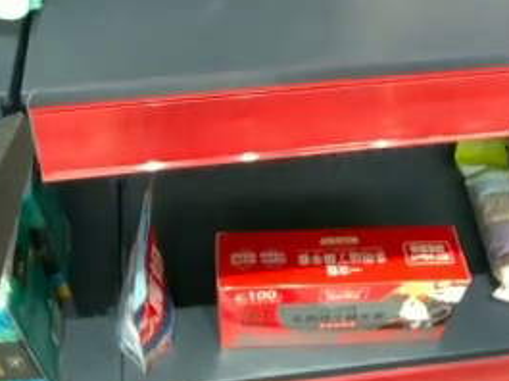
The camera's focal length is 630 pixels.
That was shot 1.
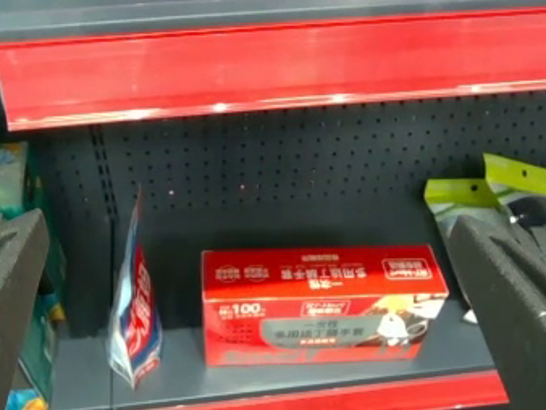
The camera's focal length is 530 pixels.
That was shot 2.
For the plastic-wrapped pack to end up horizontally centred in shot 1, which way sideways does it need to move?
right
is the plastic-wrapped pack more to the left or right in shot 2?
right
